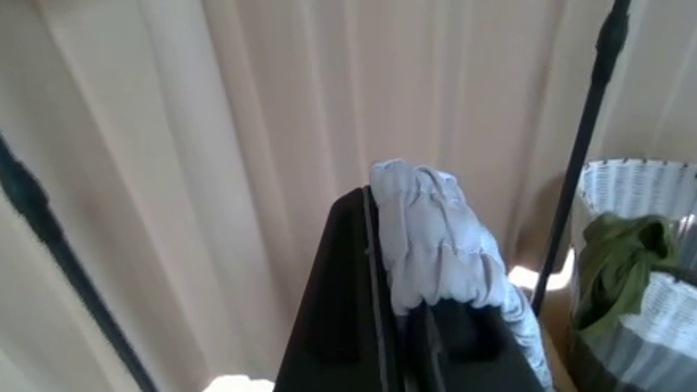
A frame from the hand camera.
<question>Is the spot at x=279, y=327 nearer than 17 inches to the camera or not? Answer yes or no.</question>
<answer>no</answer>
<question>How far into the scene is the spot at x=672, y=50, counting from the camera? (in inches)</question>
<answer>39.4 inches</answer>
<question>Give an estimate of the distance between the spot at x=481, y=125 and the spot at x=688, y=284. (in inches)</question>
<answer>16.5 inches</answer>
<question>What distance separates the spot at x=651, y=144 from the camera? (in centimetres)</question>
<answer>116.3 centimetres</answer>
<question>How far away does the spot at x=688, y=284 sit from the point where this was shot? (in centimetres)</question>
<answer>78.3 centimetres</answer>
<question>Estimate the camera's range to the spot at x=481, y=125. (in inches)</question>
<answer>37.6 inches</answer>
